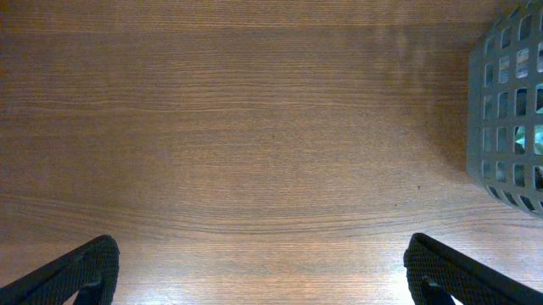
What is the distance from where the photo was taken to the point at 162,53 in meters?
0.355

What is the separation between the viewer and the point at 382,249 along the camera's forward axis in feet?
1.180

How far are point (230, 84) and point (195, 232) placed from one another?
0.200 m

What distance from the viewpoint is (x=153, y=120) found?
35.9 centimetres

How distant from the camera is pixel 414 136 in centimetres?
35.4

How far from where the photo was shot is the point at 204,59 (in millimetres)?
355

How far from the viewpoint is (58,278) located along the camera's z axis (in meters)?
0.067

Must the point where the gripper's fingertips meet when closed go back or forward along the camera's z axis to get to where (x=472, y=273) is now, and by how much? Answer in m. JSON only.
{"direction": "back", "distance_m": 0.024}

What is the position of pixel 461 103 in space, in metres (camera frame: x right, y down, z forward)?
(0.242, -0.064, 0.351)

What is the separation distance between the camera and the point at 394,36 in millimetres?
349

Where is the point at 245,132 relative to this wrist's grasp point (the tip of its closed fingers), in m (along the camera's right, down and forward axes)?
(-0.034, -0.061, 0.262)

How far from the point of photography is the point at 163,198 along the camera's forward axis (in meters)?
0.362

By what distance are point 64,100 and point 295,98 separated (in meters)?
0.305

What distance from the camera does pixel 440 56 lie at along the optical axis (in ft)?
1.146

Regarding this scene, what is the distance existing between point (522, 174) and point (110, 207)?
1.537ft

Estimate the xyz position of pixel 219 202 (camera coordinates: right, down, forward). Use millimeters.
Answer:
(-70, 65, 361)

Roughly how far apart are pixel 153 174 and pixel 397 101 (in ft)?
1.083

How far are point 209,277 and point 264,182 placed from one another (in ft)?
0.482

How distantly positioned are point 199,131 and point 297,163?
133 mm

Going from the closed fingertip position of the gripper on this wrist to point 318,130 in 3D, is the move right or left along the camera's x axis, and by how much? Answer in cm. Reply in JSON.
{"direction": "right", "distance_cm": 6.0}

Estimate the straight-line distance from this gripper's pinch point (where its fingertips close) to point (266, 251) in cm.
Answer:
28.4

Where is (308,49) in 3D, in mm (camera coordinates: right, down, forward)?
(46, -133, 352)
